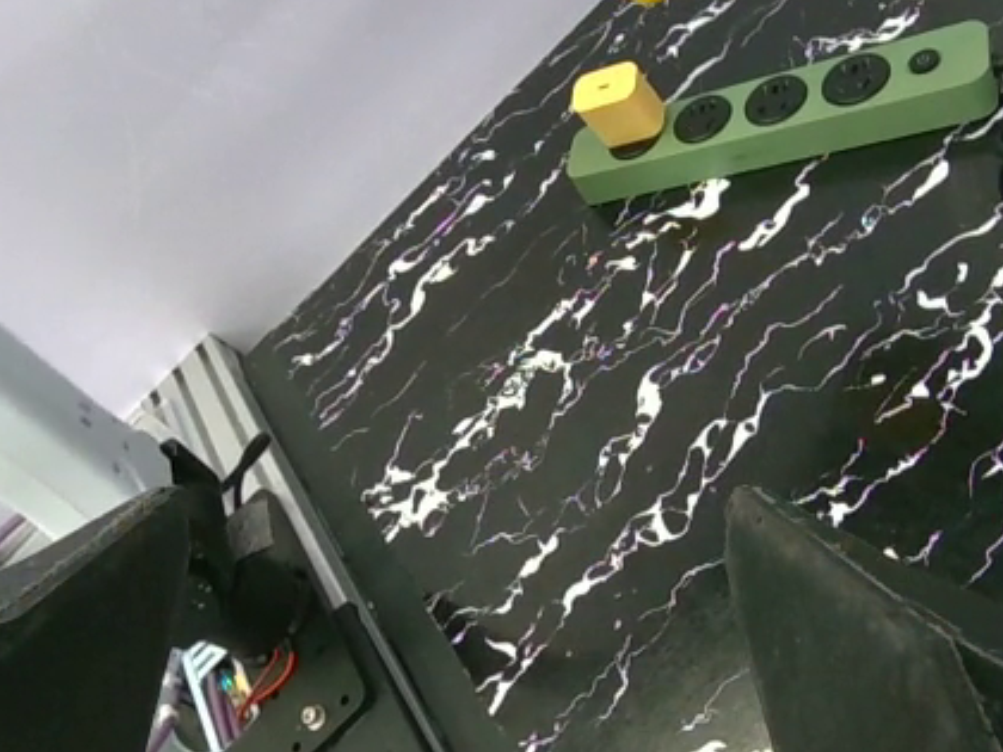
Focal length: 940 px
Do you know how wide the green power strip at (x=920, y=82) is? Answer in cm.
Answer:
5.2
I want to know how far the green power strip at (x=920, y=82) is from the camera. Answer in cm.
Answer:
49.0
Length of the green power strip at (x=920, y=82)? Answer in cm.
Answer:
24.1
